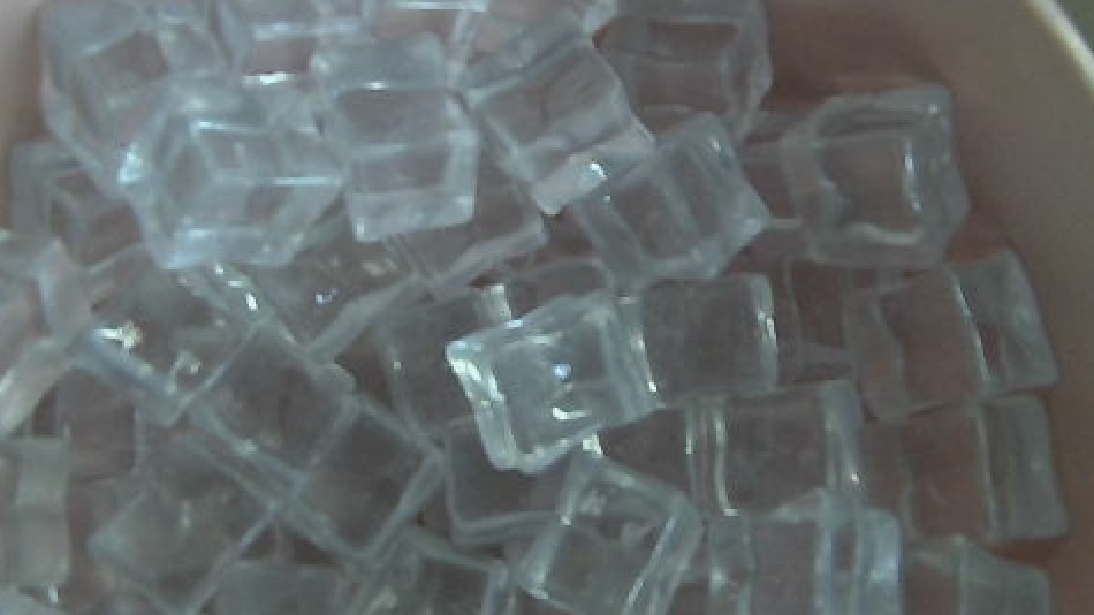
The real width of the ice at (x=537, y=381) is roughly 0.022 m.
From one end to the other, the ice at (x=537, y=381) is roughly 0.030 m.
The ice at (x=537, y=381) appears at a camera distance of 0.172 m.
